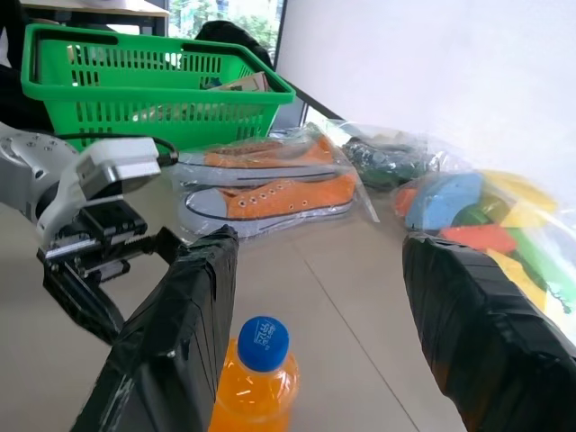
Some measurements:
What's the distance between the spot at pixel (148, 121) and the spot at pixel (176, 63)? Report lengths in cm. Number only. 26.9
Estimate the distance from the camera to the spot at pixel (264, 130). Report lengths in cm. Number only. 65.9
What distance separates the spot at pixel (436, 160) from the spot at pixel (86, 190)? Report lengths in cm. Number only. 50.9
Tell me if the spot at pixel (436, 160) is beyond 100 centimetres from the camera. Yes or no? No
Is the spot at pixel (148, 121) at less than 110 centimetres from the camera? Yes or no? Yes
I'd like to know the distance between the spot at pixel (506, 237) and the spot at pixel (56, 181). Report lengths in cm. Number only. 48.7
Is the spot at pixel (176, 63) set back farther from the camera than the spot at pixel (56, 181)? Yes or no? Yes
